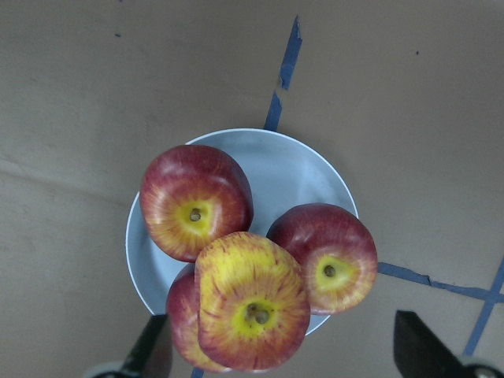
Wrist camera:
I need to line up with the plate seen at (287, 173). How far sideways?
Right 14 mm.

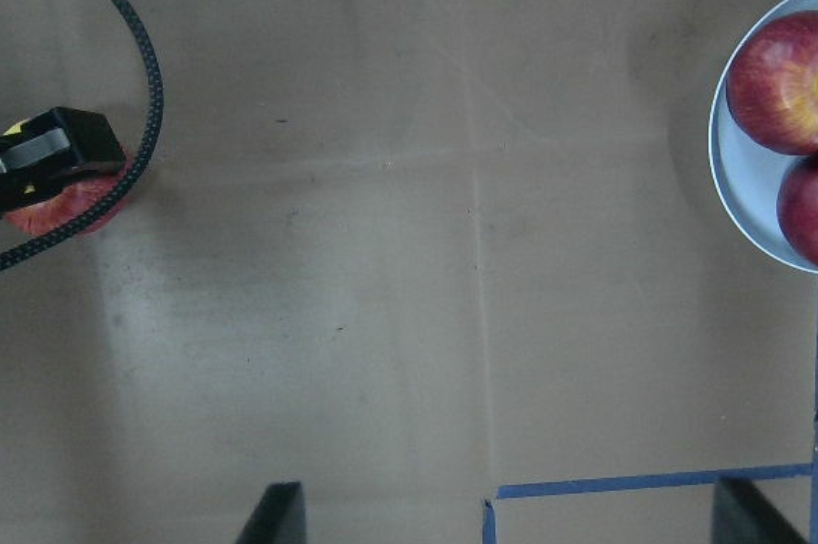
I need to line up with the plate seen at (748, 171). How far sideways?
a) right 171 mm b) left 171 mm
a

